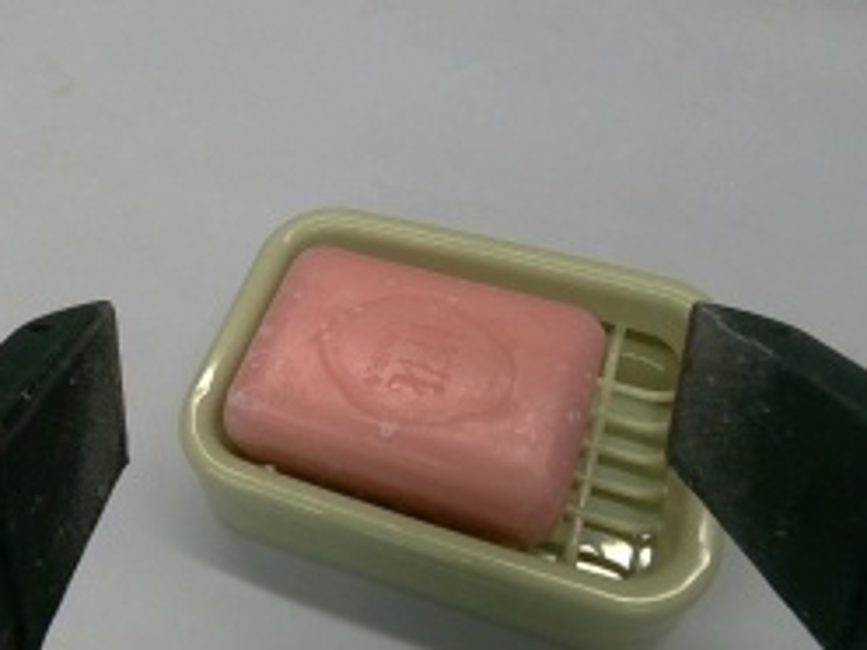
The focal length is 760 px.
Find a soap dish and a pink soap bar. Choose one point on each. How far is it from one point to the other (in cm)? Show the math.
Soap dish: at (596, 592), depth: about 15.1 cm
Pink soap bar: at (410, 396), depth: about 16.4 cm
Offset in the image plane: about 5.2 cm
Depth offset = 16.4 - 15.1 = 1.3 cm
Total distance = sqrt(offset in the image plane^2 + depth offset^2) = sqrt(5.2^2 + 1.3^2) = 5.4 cm
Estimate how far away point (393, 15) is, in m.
0.30
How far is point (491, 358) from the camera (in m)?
0.17
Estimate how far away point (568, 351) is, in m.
0.17
